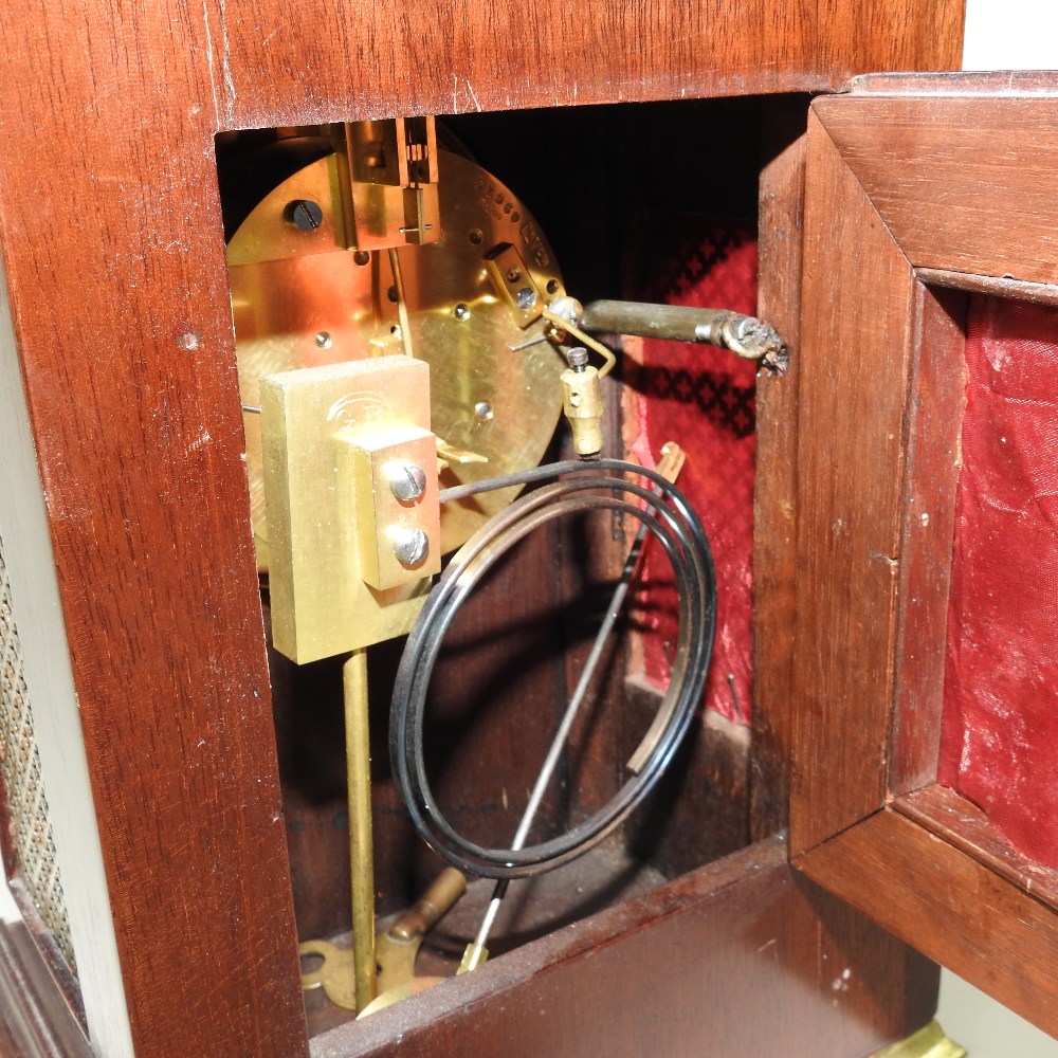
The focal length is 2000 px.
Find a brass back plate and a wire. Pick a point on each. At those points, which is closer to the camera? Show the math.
Brass back plate: at (441, 313), depth ≈ 47.1 cm
Wire: at (459, 586), depth ≈ 41.7 cm
Depths: 41.7 < 47.1
Closer: wire
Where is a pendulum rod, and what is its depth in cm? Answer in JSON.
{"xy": [565, 726], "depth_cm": 47.7}
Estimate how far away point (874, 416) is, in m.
0.421
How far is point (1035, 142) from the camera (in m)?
0.375
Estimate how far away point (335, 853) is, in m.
0.529
